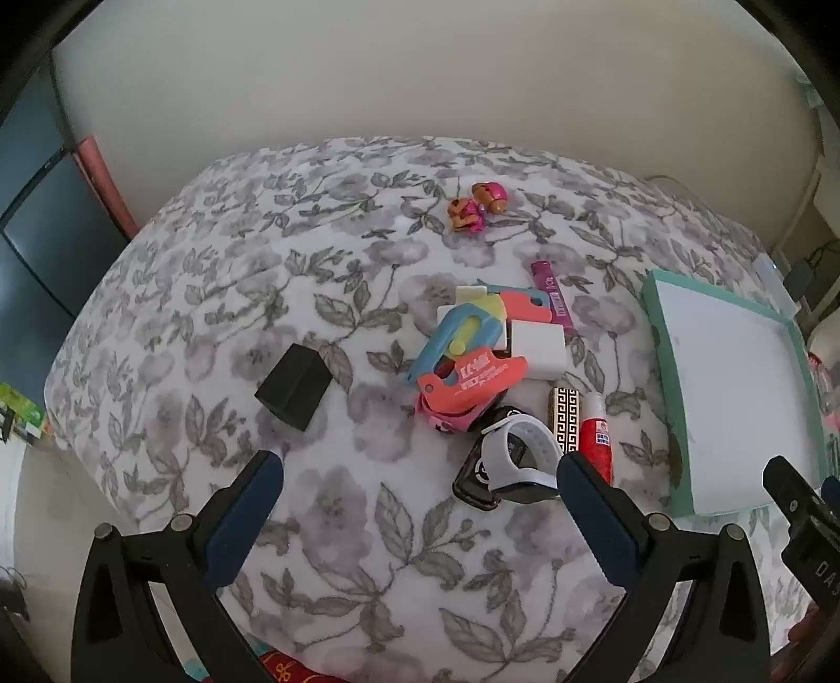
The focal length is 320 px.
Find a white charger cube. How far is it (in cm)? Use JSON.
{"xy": [541, 342], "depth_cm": 22.8}
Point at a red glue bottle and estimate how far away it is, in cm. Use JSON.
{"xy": [593, 442], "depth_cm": 19.4}
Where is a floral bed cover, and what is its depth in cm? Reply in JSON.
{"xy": [371, 575], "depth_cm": 17.9}
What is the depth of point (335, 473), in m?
0.218
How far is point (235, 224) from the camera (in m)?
0.400
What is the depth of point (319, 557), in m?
0.186
